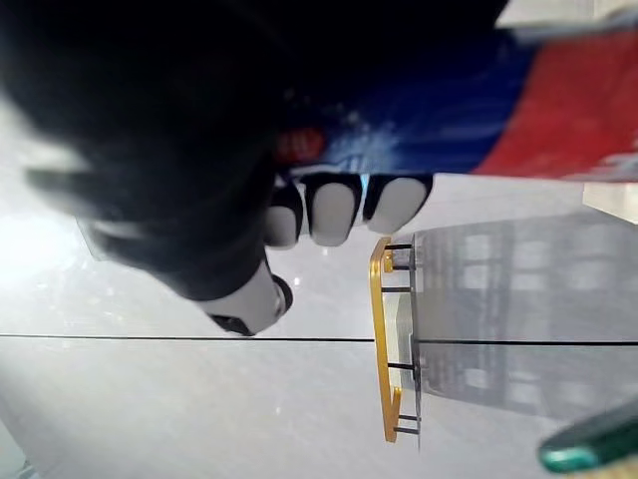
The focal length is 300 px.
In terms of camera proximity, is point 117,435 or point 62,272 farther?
point 117,435

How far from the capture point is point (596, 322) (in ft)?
1.255

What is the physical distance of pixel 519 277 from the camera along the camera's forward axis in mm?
398

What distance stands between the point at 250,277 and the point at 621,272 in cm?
47.2

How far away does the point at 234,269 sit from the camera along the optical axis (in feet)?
0.242

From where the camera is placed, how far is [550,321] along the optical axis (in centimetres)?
40.3

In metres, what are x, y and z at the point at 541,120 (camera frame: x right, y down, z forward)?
(0.054, -0.031, 0.072)

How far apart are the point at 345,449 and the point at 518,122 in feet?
2.314

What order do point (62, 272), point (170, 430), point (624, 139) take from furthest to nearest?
point (170, 430), point (62, 272), point (624, 139)

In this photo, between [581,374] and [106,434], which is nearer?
[581,374]

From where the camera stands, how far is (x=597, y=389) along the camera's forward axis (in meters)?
0.409

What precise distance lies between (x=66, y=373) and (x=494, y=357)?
1075mm

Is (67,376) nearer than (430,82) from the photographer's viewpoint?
No

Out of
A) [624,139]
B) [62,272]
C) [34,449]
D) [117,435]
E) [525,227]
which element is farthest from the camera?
[34,449]

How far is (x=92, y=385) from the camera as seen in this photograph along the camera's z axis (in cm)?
81.8

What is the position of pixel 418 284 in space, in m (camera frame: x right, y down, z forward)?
(0.153, 0.054, 0.444)

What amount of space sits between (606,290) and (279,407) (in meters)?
0.583

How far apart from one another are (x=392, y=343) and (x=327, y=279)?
0.148 m

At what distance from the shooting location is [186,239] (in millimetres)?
60

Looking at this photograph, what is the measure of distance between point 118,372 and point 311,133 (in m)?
0.911

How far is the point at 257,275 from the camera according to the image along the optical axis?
8.4cm

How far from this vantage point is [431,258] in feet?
1.398

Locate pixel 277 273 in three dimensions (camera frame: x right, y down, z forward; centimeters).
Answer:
(-6.5, 4.4, 52.1)
